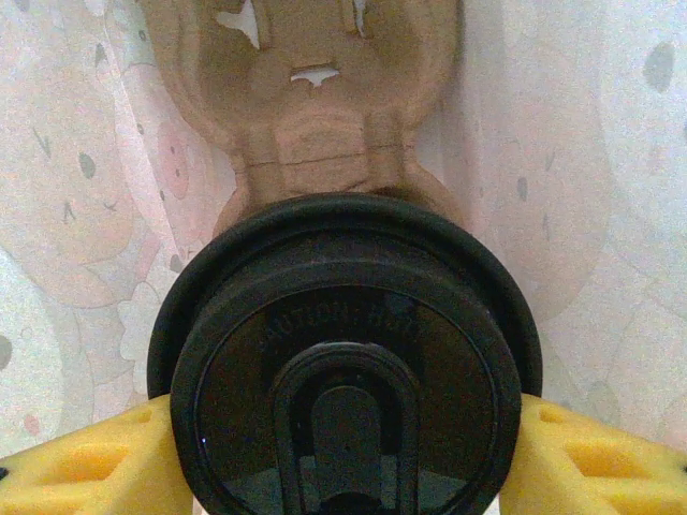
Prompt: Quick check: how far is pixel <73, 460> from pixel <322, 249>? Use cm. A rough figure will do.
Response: About 6 cm.

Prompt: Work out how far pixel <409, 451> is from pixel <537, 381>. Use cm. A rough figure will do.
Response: About 4 cm.

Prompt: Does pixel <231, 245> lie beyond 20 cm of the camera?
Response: No.

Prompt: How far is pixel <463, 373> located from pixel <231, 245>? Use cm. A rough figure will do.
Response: About 5 cm.

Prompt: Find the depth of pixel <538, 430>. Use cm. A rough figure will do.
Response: About 8 cm.

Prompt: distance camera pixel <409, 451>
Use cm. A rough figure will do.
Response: About 8 cm.

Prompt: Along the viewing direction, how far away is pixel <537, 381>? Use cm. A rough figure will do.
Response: About 10 cm.

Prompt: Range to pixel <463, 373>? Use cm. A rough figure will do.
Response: About 8 cm.

